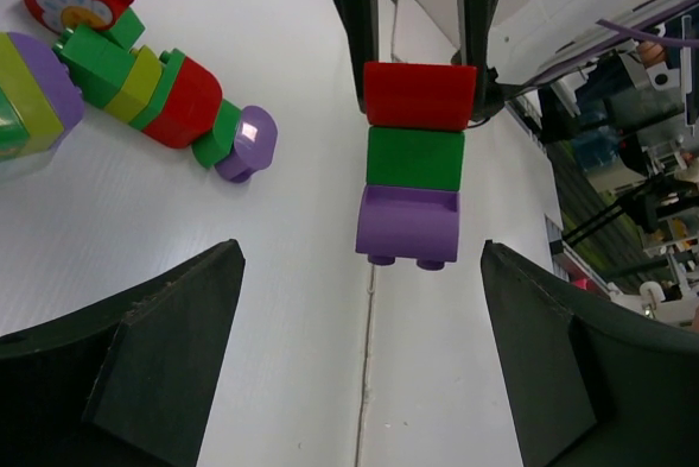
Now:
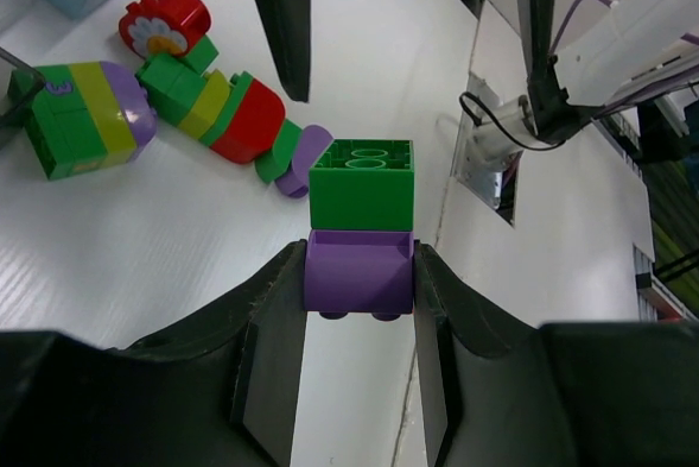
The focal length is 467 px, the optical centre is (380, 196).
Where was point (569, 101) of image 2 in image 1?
[497, 80]
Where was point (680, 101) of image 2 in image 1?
[572, 84]
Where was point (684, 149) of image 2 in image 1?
[575, 129]
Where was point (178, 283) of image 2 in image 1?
[122, 279]
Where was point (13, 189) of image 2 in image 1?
out of view
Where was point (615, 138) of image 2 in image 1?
[522, 118]
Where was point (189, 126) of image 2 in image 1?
[118, 108]
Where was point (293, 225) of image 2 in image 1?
[237, 211]
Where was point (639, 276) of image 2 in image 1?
[552, 243]
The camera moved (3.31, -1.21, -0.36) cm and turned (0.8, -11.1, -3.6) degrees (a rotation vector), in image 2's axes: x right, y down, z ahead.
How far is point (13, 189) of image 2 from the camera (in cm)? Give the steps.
Match in image 1: out of view, so can't triangulate
Estimated depth: about 28.1 cm
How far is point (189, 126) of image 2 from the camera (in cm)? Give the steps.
Match in image 1: (118, 108)
Lens distortion: small
Without the rotation = (118, 108) rotated by (-0.8, 11.1, 3.6) degrees = (232, 109)
Disparity in x = 232 - 189 = 43 px
Pixels from centre = 232 - 380 = -148 px
Depth = (focal length * move right - pixels from centre * move ahead) / disparity = (467 * 3.31 - (-148) * (-0.36)) / 43 = (1545.77 - 53.28) / 43 = 1492.49 / 43 = 34.7 cm
